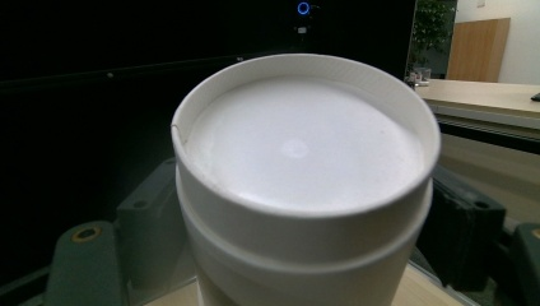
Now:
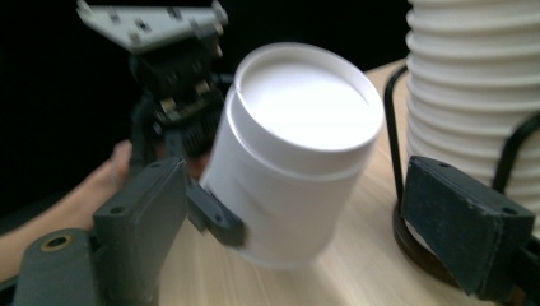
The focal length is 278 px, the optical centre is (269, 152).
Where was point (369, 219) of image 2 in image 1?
out of view
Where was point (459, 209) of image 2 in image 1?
on the gripper
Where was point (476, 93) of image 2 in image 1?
out of view
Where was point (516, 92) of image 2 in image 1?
out of view
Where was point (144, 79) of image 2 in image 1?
moved
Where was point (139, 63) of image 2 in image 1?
moved
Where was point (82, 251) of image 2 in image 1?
on the gripper
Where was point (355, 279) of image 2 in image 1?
out of view
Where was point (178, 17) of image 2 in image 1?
out of view
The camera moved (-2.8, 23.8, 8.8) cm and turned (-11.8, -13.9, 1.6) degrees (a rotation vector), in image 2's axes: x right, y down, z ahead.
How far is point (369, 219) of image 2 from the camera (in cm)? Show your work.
Same point in image 1: out of view, so can't triangulate
Depth ≈ 25.0 cm
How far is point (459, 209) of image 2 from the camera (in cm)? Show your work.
Same point in image 1: it moves with the camera, so can't triangulate
Depth ≈ 7.1 cm
